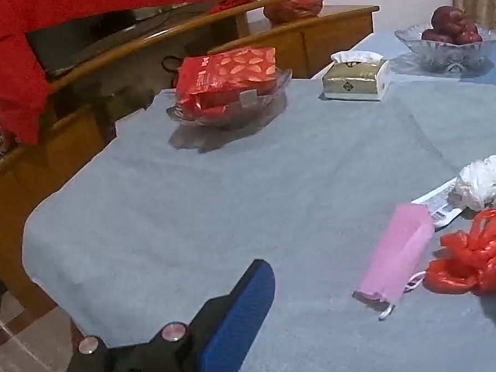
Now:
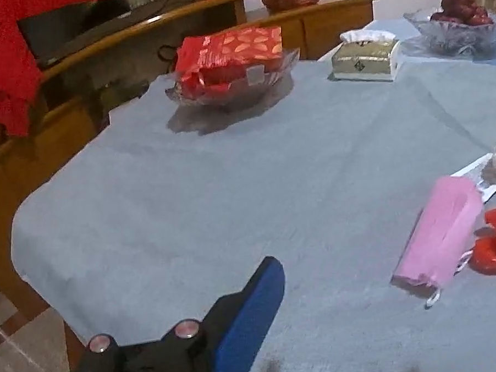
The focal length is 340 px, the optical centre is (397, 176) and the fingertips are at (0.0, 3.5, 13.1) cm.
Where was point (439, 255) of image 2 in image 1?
[391, 276]
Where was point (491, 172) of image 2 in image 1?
[455, 196]
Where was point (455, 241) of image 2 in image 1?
[405, 263]
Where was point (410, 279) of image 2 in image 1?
[367, 294]
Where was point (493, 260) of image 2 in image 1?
[443, 280]
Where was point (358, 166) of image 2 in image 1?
[340, 185]
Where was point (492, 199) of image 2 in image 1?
[453, 222]
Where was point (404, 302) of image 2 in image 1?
[362, 313]
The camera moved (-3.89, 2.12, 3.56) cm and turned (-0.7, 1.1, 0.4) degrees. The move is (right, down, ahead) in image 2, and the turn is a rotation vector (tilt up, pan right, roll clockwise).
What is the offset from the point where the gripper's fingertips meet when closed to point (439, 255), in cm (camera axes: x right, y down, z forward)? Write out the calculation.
Same point in image 1: (391, 276)
Lens distortion: small
Without the rotation = (391, 276) rotated by (0.7, -1.1, -0.4) degrees = (385, 272)
Parallax in x = 385 - 439 = -54 px
Pixels from centre = 385 - 397 = -12 px
Depth = (focal length * move right - pixels from centre * move ahead) / parallax = (340 * (-3.89) - (-12) * 3.56) / (-54) = (-1322.6 - (-42.72)) / (-54) = -1279.88 / (-54) = 23.7 cm
Right of the camera = (x - centre x) * depth / focal length = (439 - 397) * 23.7 / 340 = 2.9 cm
Down from the camera = (y - centre y) * depth / focal length = (255 - 176) * 23.7 / 340 = 5.5 cm
From the fingertips = (right, down, depth) - fingertips = (2.9, 5.5, 23.7) - (0.0, 3.5, 13.1) = (2.9, 2.0, 10.6) cm
Between the fingers? no
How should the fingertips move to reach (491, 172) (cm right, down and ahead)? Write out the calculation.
Same point in image 1: (455, 196)
Lens distortion: small
Without the rotation = (455, 196) rotated by (0.7, -1.1, -0.4) degrees = (448, 191)
Parallax in x = 448 - 491 = -43 px
Pixels from centre = 448 - 397 = 51 px
Depth = (focal length * move right - pixels from centre * move ahead) / parallax = (340 * (-3.89) - 51 * 3.56) / (-43) = (-1322.6 - 181.56) / (-43) = -1504.16 / (-43) = 35.0 cm
Right of the camera: about 9.9 cm
Down from the camera: about -0.4 cm
From the fingertips = (right, down, depth) - fingertips = (9.9, -0.4, 35.0) - (0.0, 3.5, 13.1) = (9.9, -3.9, 21.9) cm
Between the fingers? no
